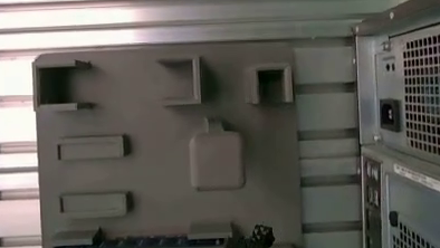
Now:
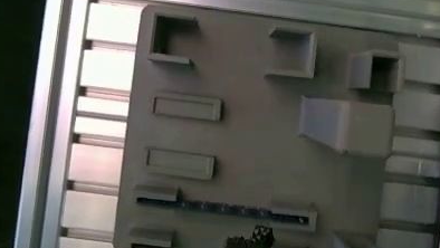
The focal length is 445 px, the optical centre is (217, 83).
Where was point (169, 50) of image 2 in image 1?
[66, 95]
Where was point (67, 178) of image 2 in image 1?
out of view
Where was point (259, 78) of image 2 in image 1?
[159, 108]
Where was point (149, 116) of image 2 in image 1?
[56, 164]
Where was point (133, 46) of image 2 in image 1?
[31, 97]
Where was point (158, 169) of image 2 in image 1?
[73, 214]
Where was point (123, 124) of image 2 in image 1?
[35, 174]
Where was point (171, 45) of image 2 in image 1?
[69, 89]
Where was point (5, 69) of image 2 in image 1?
out of view
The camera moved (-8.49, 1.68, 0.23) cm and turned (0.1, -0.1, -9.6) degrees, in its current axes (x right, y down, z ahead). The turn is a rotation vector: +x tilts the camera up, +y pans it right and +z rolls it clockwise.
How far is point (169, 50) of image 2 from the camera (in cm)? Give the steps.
Same point in image 1: (66, 95)
Lens distortion: small
Corrected for the turn = (66, 95) rotated by (-0.1, 0.1, 9.6) degrees = (67, 70)
Parallax in x = 67 − 169 = -102 px
Pixels from centre = 67 − 217 = -150 px
Depth = (focal length × move right − pixels from centre × move ahead) / parallax = (445 × (-8.49) − (-150) × 0.23) / (-102) = (-3778.05 − (-34.5)) / (-102) = -3743.55 / (-102) = 36.7 cm
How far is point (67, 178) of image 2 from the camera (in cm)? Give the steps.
Same point in image 1: out of view, so can't triangulate
Estimated depth ≈ 37.5 cm
